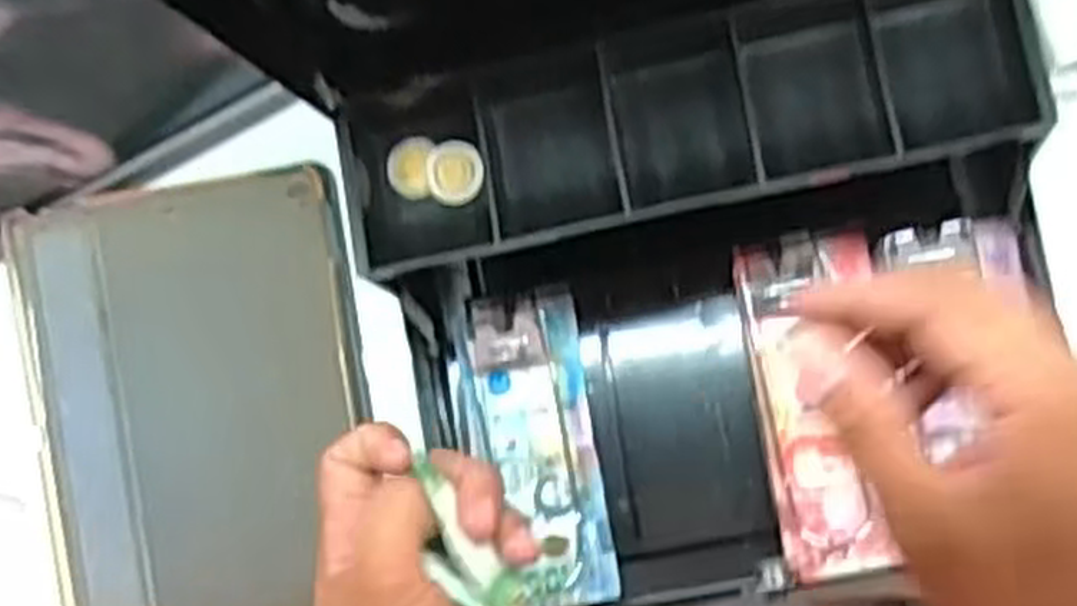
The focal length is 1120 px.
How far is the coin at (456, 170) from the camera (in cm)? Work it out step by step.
Edges: (456, 139), (456, 208)
Actual size ≈ 3.1 cm
Size in pixels = 208 − 139 = 69 px
Depth = focal length × actual size / size in pixels = 1120 × 3.1 / 69 = 50.3 cm
